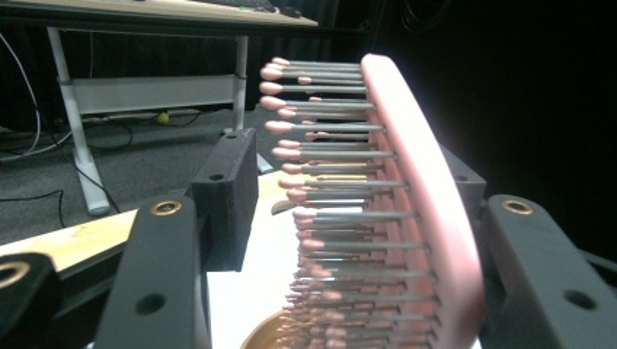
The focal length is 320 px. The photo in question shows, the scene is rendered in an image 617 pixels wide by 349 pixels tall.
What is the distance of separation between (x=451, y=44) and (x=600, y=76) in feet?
1.490

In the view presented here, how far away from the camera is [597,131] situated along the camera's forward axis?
81.6cm

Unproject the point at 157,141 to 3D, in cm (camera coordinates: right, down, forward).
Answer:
(-81.0, -17.5, 170.0)

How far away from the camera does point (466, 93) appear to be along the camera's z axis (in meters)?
1.092

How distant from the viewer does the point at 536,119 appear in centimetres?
92.2

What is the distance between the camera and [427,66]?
1225 millimetres

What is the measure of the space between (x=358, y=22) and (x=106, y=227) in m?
1.333

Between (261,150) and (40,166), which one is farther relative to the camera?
(261,150)

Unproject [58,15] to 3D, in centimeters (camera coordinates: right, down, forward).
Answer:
(-56.4, -36.1, 70.9)

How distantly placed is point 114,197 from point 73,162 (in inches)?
12.75

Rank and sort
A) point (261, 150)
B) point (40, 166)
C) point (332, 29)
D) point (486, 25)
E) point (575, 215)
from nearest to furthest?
point (575, 215) < point (486, 25) < point (332, 29) < point (40, 166) < point (261, 150)

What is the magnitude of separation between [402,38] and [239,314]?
134.4cm

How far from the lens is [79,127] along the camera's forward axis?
1.297 m

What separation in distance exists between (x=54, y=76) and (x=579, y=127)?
71.55 inches

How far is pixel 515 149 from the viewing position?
3.182 ft

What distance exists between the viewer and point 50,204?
120.1 cm

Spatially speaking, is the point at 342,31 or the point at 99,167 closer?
the point at 342,31

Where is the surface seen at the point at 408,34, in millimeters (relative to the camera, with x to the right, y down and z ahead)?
(416, -579, 1295)

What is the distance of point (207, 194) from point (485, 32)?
122.2 centimetres

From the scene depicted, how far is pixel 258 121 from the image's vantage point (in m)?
2.137

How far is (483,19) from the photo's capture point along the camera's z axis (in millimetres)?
1030

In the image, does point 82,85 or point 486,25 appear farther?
point 82,85

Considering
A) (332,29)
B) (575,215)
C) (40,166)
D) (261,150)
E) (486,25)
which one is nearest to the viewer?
(575,215)
